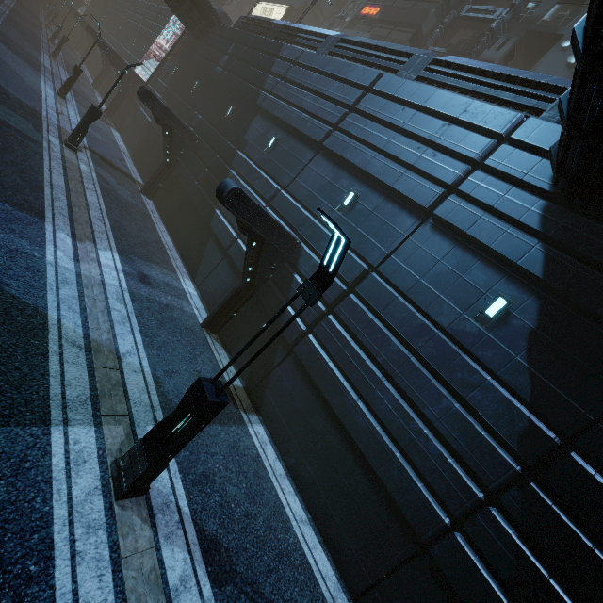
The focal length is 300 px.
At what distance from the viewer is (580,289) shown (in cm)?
655

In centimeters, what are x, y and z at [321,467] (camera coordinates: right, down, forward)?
(57, 465, 842)

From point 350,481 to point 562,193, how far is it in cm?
895

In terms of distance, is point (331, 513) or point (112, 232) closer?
point (331, 513)

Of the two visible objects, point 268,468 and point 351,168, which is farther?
point 351,168

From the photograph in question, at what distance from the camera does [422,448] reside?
23.4 feet

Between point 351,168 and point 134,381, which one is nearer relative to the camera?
point 134,381

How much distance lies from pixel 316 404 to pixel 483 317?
204 inches

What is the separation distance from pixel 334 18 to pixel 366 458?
1772 inches

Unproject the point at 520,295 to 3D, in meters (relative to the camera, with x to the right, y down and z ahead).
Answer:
(5.29, -0.15, 7.28)

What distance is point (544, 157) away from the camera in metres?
7.99

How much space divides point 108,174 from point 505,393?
20511 mm

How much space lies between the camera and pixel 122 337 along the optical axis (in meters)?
8.02

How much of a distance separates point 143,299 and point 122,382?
391 cm

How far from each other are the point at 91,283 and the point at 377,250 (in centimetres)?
864

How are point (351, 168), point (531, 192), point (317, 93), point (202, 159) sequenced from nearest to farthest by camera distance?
point (531, 192) → point (351, 168) → point (317, 93) → point (202, 159)

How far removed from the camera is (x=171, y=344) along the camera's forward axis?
9.36m

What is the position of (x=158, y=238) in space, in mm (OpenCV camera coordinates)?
(-7190, -3156, 15188)

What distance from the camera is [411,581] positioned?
663 centimetres

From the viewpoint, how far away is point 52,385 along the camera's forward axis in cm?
568

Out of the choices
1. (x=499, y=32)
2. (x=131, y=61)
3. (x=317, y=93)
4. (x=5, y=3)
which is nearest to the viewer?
(x=317, y=93)

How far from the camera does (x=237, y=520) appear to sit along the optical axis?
254 inches

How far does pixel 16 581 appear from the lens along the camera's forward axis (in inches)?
142
